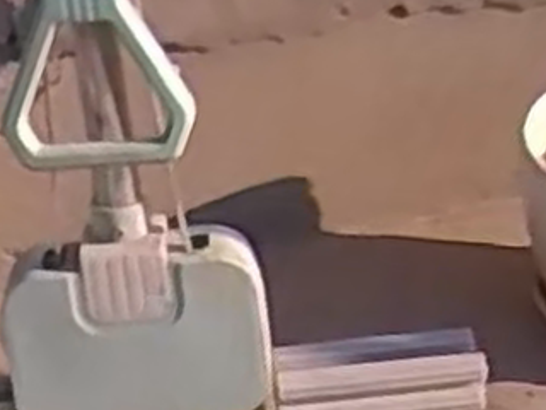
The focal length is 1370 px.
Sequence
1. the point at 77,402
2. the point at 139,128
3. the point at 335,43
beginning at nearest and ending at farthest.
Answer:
the point at 139,128 → the point at 77,402 → the point at 335,43

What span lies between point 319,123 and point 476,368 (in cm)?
24.6

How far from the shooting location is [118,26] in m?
0.644

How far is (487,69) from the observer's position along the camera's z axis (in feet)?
3.009

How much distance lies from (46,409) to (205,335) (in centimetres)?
10.2

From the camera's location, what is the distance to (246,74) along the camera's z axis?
912 millimetres

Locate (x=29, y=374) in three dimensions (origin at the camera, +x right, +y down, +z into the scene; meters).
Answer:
(-0.133, 0.093, 0.741)

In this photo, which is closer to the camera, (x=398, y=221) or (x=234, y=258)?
(x=234, y=258)

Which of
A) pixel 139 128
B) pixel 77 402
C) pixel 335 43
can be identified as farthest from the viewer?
pixel 335 43

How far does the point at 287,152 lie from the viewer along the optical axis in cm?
94.5

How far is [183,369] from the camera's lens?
73.5 cm

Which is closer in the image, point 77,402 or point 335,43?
point 77,402

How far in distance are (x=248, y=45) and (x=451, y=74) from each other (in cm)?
13.7

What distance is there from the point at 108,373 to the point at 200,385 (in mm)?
51

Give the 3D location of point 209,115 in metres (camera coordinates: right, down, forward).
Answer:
(-0.043, -0.060, 0.923)

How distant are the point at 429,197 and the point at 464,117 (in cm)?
6.3

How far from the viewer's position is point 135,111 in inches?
26.51

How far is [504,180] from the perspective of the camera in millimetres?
955

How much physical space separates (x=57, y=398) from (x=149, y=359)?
0.059 m

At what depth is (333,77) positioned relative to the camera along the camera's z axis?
3.007ft

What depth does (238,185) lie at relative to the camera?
0.952m

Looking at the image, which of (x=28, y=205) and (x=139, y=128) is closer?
(x=139, y=128)

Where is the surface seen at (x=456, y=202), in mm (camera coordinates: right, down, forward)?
(128, -2, 961)
